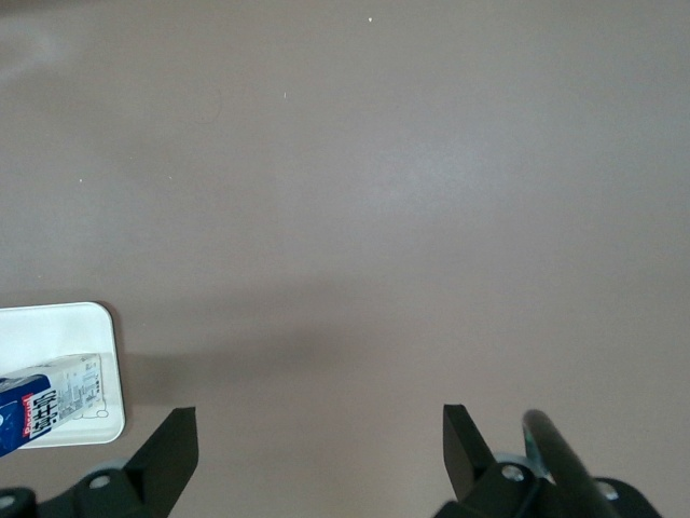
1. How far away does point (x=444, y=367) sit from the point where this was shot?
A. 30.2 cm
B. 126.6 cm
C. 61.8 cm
C.
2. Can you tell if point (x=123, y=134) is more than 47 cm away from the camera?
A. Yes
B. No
A.
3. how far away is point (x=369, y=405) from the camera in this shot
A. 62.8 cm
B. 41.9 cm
A.
